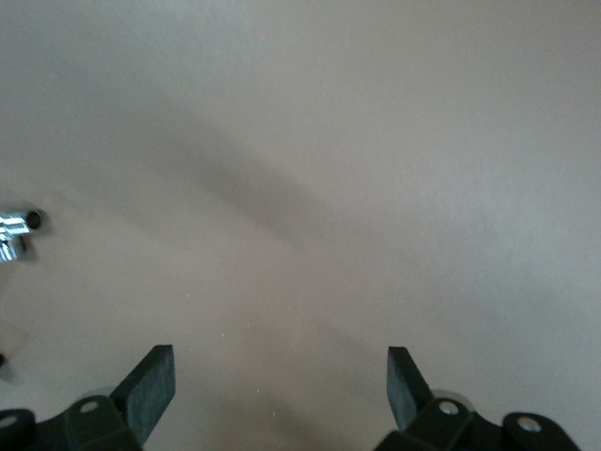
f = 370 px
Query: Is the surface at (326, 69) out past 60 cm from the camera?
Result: no
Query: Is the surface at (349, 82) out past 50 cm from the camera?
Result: no
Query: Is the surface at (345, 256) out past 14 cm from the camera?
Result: yes
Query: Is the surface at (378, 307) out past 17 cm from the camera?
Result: yes
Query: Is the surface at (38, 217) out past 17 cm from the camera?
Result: yes
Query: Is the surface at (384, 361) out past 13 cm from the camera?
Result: yes
